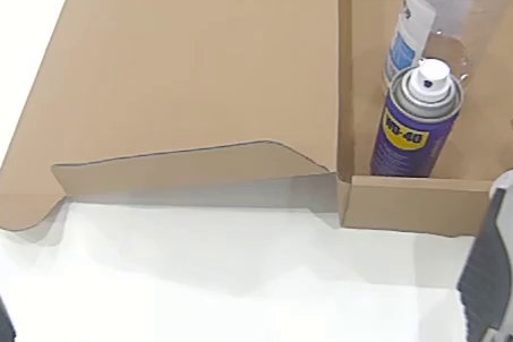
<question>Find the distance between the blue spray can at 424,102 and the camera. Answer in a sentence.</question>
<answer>That's 31.6 cm.</answer>
